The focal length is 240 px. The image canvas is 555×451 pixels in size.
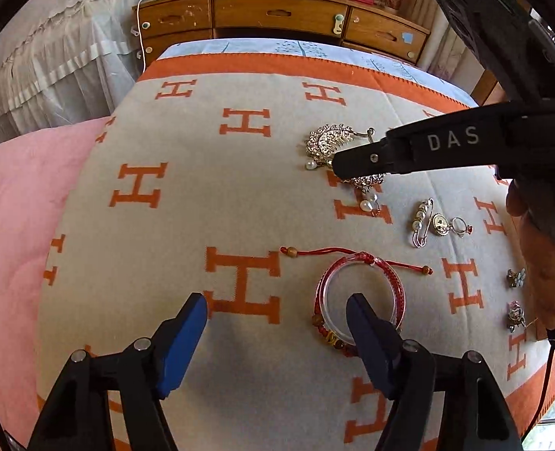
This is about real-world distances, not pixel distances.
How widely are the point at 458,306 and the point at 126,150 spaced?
0.314m

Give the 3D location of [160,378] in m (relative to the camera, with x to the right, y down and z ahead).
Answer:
(-0.038, 0.049, 0.059)

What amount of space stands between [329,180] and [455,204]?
0.133 metres

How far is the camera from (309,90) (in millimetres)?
244

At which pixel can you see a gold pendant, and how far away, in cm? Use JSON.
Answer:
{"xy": [440, 223], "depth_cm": 16.8}

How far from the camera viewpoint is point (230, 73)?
25.5 centimetres

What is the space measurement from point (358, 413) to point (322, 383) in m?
0.032

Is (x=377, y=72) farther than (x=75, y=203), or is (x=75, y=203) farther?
(x=377, y=72)

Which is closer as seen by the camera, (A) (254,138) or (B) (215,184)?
(B) (215,184)

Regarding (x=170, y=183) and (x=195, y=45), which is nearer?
(x=170, y=183)

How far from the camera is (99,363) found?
0.059 meters

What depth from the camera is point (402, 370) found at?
2.36 inches

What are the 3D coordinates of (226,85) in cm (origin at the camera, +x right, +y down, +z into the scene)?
(-5.8, -16.4, 23.9)

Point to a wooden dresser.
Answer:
[275, 12]

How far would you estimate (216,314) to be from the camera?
12.7 centimetres

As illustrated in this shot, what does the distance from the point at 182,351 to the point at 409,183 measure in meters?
0.210

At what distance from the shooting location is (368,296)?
5.46 inches

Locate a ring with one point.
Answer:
[460, 225]

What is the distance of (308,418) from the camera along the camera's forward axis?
0.101 metres

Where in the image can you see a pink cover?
(7, 221)

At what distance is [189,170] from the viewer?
17.4 cm

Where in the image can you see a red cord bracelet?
(359,280)
